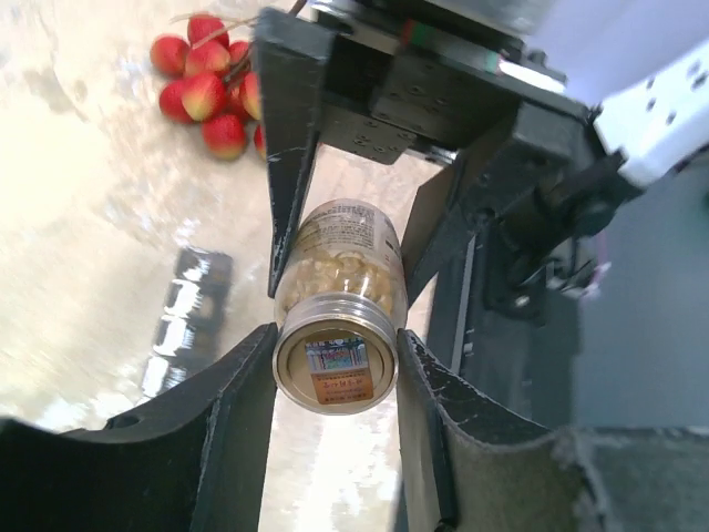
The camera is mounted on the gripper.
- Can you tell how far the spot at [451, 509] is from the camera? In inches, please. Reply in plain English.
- Roughly 2.6 in from the viewpoint.
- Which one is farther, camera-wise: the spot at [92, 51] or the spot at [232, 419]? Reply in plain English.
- It's the spot at [92, 51].
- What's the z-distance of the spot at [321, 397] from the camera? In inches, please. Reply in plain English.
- The spot at [321, 397] sits about 5.4 in away.
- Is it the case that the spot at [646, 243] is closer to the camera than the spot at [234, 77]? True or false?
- False
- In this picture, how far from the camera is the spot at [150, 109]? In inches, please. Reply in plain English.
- That's 15.8 in.
